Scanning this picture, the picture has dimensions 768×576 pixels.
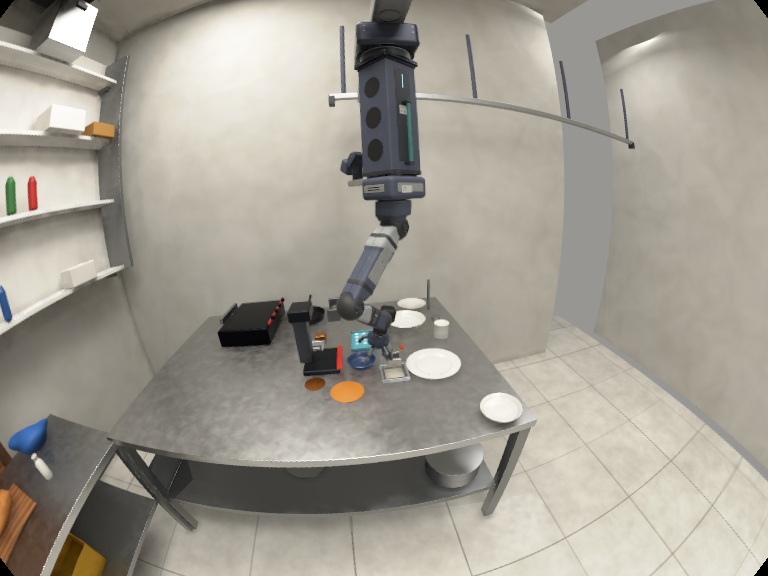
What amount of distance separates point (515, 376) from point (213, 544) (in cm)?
292.2

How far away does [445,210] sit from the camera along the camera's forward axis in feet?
7.341

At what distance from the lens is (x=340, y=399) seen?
3.826ft

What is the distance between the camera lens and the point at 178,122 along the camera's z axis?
1667 millimetres

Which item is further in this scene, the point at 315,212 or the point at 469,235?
the point at 469,235

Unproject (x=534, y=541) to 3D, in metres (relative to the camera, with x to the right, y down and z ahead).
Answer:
(0.862, 1.452, 0.985)

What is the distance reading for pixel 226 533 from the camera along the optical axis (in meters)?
1.079

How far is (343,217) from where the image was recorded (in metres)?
2.152

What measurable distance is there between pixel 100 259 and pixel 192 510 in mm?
2178

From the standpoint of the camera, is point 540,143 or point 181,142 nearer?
point 181,142

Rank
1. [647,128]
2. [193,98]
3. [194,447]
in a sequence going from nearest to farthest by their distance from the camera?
1. [194,447]
2. [193,98]
3. [647,128]

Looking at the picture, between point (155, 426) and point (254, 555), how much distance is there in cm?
95.8

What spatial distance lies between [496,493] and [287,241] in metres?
2.243

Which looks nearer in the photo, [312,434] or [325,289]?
[312,434]

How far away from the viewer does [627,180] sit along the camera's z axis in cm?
226.1

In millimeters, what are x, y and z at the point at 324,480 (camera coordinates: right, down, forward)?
(-317, 1026, 1243)

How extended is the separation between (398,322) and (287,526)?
1.547 metres

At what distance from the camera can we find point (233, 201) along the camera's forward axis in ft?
6.495

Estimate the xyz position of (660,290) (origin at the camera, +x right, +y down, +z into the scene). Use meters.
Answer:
(2.982, 0.027, 2.010)

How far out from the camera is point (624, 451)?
1.363 meters

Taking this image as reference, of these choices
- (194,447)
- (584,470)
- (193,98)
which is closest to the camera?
(194,447)

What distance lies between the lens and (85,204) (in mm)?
1224

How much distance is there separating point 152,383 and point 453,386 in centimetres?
165.7
